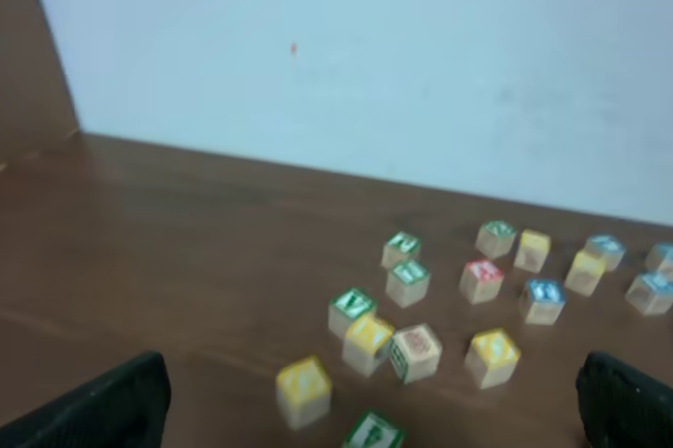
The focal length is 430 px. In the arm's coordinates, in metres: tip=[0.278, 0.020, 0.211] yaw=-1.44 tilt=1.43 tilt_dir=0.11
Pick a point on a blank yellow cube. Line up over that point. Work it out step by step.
Blank yellow cube: at (533, 244)
Spot straight below the gripper: below the picture
Offset right in the picture ≈ 0.203 m
Offset up in the picture ≈ 0.317 m
Picture right, in the arm's axes = (cos(yaw), sin(yaw)) = (cos(-1.44), sin(-1.44)) = (0.130, -0.991)
Picture up, in the arm's axes = (-sin(yaw), cos(yaw)) = (0.991, 0.130)
Move = offset right × picture right + offset up × picture up = 0.203 × (0.130, -0.991) + 0.317 × (0.991, 0.130) = (0.341, -0.160) m
Target = tip + move = (0.278, 0.020) + (0.341, -0.160) = (0.619, -0.140) m
Length of the move = √(0.341² + (-0.160)²) = 0.377 m
Lined up before the move (within 0.02 m)? 0.377 ≥ 0.02, so no
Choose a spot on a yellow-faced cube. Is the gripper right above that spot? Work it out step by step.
Yellow-faced cube: at (305, 387)
Spot straight below the gripper: below the picture
Offset right in the picture ≈ -0.025 m
Offset up in the picture ≈ 0.124 m
Picture right, in the arm's axes = (cos(yaw), sin(yaw)) = (cos(-1.44), sin(-1.44)) = (0.130, -0.991)
Picture up, in the arm's axes = (-sin(yaw), cos(yaw)) = (0.991, 0.130)
Move = offset right × picture right + offset up × picture up = -0.025 × (0.130, -0.991) + 0.124 × (0.991, 0.130) = (0.120, 0.041) m
Target = tip + move = (0.278, 0.020) + (0.120, 0.041) = (0.398, 0.061) m
Length of the move = √(0.120² + 0.041²) = 0.127 m
Lined up (within 0.02 m)? 0.127 ≥ 0.02, so no
